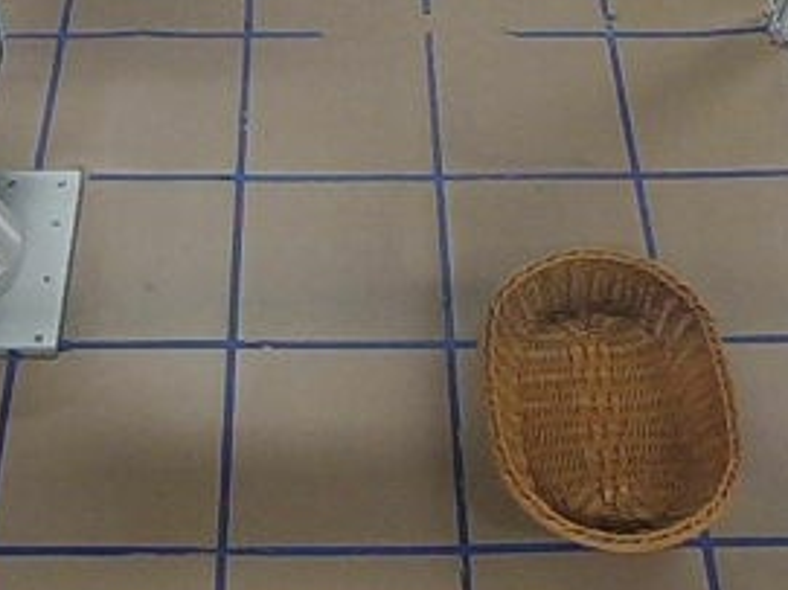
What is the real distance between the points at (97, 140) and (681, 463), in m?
0.791
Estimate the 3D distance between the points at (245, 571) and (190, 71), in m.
0.695
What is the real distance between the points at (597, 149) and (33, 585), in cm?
83.5
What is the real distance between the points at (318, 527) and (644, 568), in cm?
32.4
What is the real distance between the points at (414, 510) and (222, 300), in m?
0.331
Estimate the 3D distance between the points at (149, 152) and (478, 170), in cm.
40.5
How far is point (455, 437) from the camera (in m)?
1.122
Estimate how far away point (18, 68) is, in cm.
139.5
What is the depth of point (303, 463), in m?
1.112
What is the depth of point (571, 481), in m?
1.080
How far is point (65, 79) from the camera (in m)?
1.382
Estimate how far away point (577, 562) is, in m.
1.053
